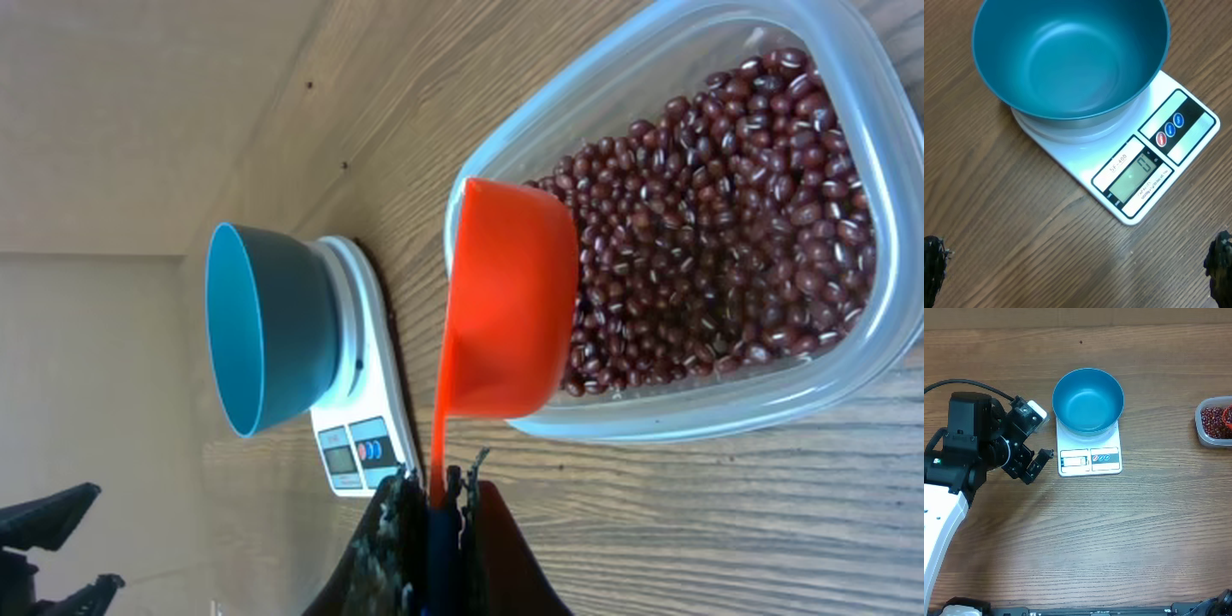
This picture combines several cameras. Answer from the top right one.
Which direction, left or right, aligns the end effector with the scale at (1200, 128)?
right
What lateral offset do the fingertips have to make up to be aligned with the bowl at (1071, 59) (centimetres)? Just the number. Positive means right.
-0.9
Would moving the gripper 30 cm in its pointing direction leave it still before the scale at (1200, 128)?
Nope.
Tell me how much farther the gripper must advance to line up with the bowl at (1071, 59). (in centimetres) Just the number.
24.1
